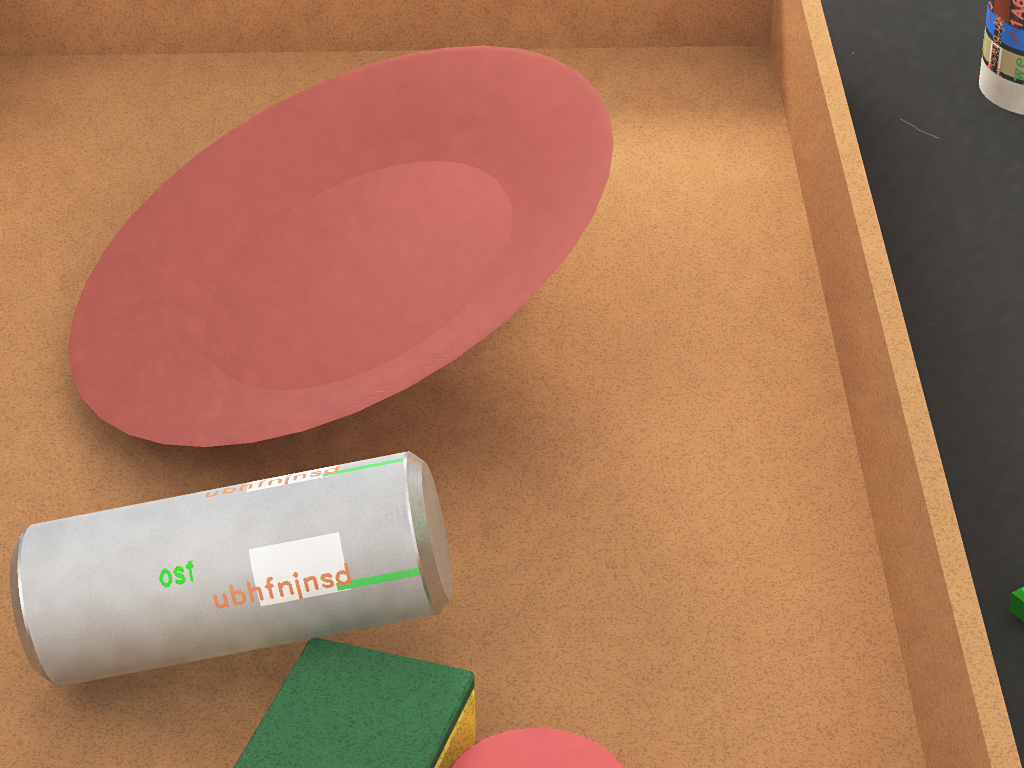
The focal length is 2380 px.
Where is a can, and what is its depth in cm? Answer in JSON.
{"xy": [231, 570], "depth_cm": 74.1}
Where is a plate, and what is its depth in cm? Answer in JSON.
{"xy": [340, 246], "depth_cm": 94.4}
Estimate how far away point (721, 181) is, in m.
1.049
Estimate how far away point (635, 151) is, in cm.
107.1
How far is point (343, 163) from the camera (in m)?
0.984
